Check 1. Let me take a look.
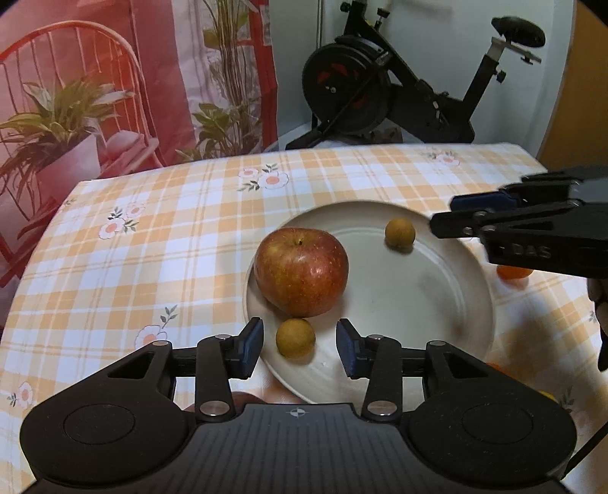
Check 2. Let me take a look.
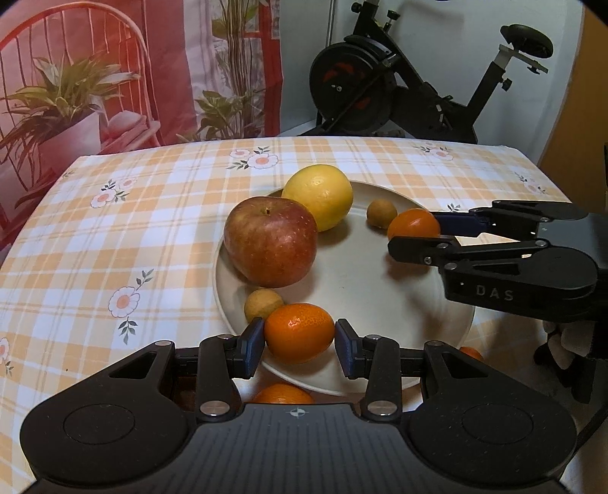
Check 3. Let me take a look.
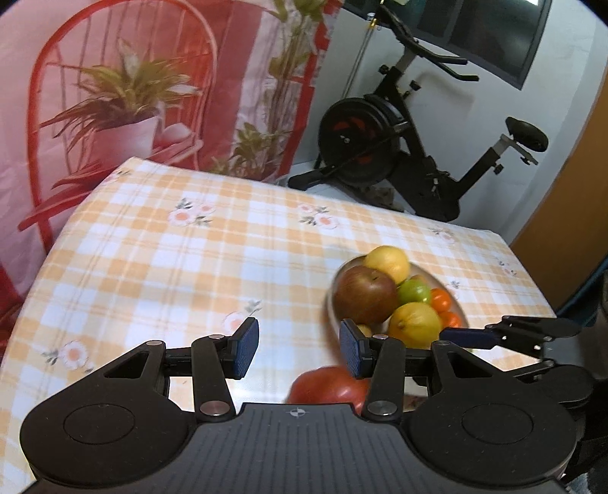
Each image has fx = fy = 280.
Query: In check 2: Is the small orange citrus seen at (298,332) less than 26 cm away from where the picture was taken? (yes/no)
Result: yes
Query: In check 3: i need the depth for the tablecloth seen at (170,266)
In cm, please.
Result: 29.7 cm
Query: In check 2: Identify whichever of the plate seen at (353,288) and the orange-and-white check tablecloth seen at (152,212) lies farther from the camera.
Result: the orange-and-white check tablecloth
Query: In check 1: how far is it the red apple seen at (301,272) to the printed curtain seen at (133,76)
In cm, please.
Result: 55.9 cm
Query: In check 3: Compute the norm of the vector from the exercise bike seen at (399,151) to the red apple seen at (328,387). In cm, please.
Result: 130.5 cm
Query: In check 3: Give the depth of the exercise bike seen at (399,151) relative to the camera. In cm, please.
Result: 124.7 cm
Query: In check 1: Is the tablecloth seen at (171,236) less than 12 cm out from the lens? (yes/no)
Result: no
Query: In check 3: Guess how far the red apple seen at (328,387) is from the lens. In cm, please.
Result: 18.9 cm
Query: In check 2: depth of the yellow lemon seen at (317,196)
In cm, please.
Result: 21.5 cm
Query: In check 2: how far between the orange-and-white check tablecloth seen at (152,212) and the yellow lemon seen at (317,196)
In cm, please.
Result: 18.3 cm
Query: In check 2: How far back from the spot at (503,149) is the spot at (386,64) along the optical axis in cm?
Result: 49.7 cm
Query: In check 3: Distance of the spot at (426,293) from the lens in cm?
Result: 30.7 cm
